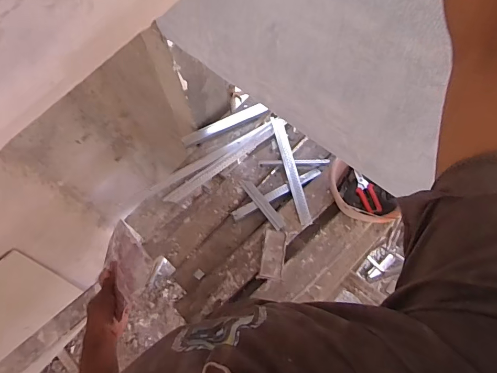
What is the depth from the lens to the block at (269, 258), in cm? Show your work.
Edges: (278, 230), (268, 280)
True size across the view: about 15.7 cm
Size in the image = sqrt((278 - 268)^2 + (280 - 230)^2) = 51 px
Focal length: about 360 px
Distance = focal length * true size / size in the image = 360 * 15.7 / 51 = 110.8 cm
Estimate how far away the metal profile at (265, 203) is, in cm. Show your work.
Edges: (243, 180), (284, 230)
True size across the view: about 22.1 cm
Size in the image = sqrt((284 - 243)^2 + (230 - 180)^2) = 65 px
Distance = focal length * true size / size in the image = 360 * 22.1 / 65 = 122.4 cm
